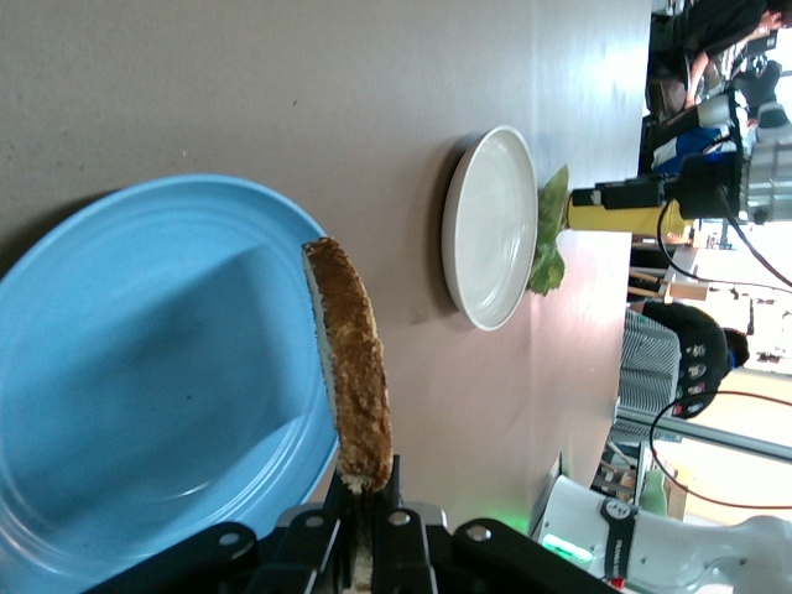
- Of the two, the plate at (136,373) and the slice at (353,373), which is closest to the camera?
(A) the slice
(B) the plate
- A
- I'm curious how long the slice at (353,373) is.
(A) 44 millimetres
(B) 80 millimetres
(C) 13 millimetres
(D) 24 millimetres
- B
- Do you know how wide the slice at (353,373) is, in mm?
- 16 millimetres
